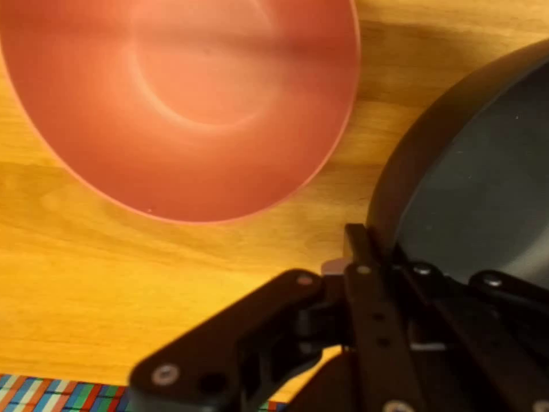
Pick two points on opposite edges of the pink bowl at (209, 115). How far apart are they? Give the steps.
Real size ≈ 17.2 cm
Edges: (24, 111), (351, 111)
Size in the image = 351 − 24 = 327 px
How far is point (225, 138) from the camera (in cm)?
27.8
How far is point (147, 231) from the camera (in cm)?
32.0
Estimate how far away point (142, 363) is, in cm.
8.8
